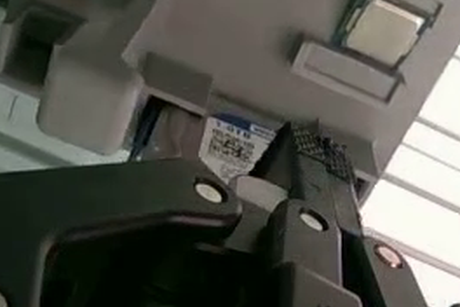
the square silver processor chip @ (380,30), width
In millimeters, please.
I'd say 34 millimeters.
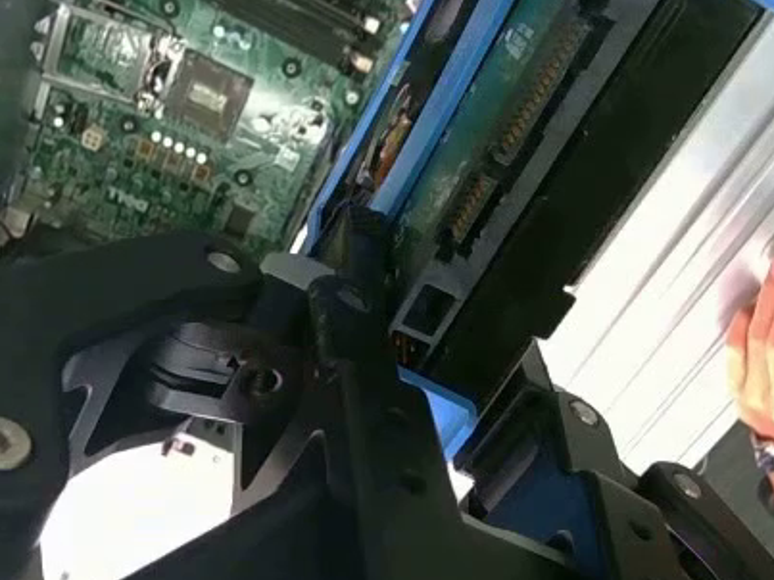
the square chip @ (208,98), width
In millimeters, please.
I'd say 40 millimeters.
